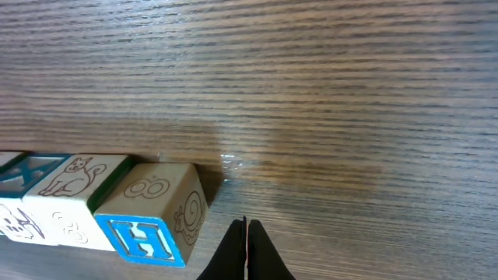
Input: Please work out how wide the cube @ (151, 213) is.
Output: 4.3 centimetres
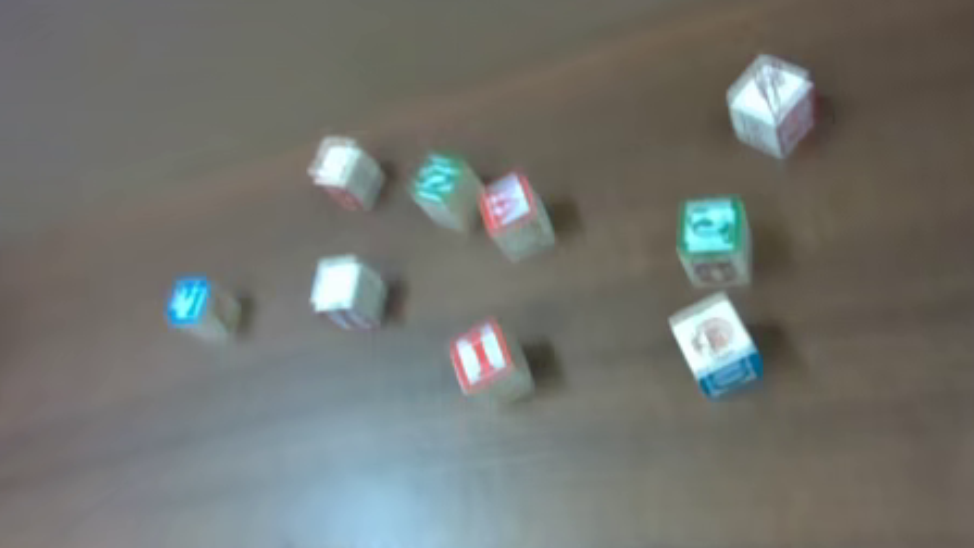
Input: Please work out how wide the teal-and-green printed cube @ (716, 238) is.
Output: 3.3 centimetres
